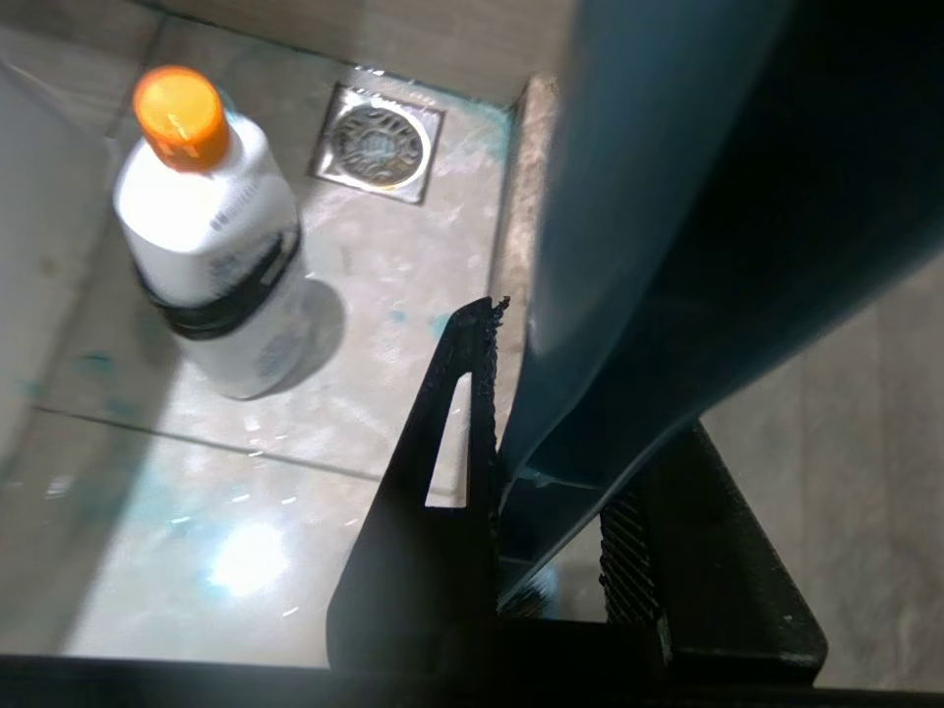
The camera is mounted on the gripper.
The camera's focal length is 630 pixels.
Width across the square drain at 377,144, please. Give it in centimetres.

The square drain at 377,144: about 10cm.

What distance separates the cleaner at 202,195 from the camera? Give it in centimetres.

About 28cm from the camera.

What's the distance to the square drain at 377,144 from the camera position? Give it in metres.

Maybe 0.58m.

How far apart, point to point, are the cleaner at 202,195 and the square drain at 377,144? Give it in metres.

Around 0.33m, point to point.

